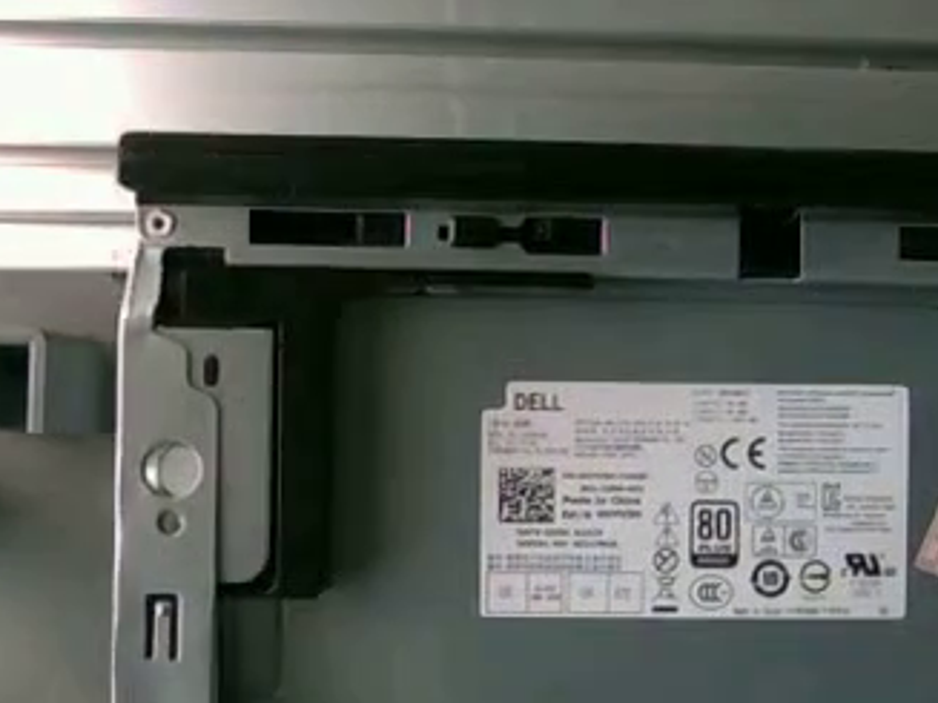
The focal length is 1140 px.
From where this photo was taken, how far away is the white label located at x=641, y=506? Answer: 20.6 centimeters.
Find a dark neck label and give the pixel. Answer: There isn't a dark neck label in this view.
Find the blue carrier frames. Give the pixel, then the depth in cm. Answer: I can't find the blue carrier frames in this picture.
